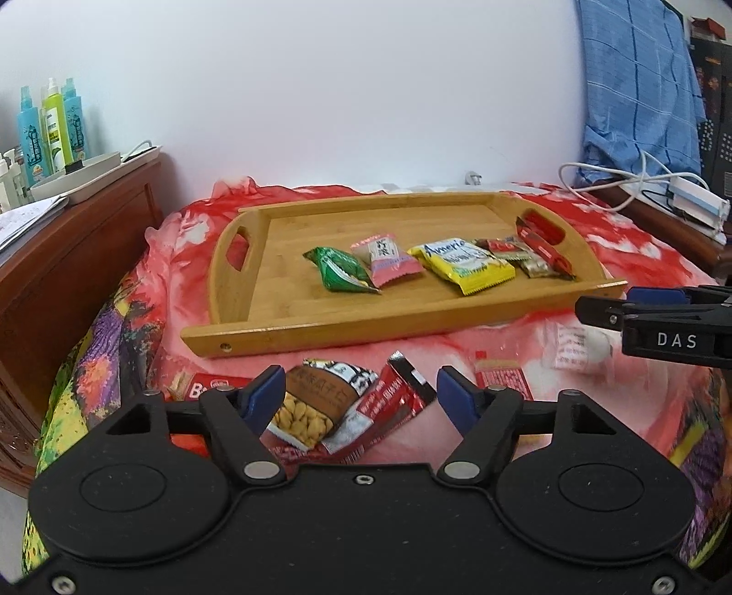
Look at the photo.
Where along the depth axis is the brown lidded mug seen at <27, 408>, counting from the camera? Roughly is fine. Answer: Not in this picture
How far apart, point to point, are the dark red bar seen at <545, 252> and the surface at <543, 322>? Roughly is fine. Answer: 0.09 metres
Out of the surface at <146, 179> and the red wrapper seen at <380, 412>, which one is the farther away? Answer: The surface at <146, 179>
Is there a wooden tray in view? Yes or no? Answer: Yes
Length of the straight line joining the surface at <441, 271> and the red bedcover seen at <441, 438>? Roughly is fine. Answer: 0.14 metres
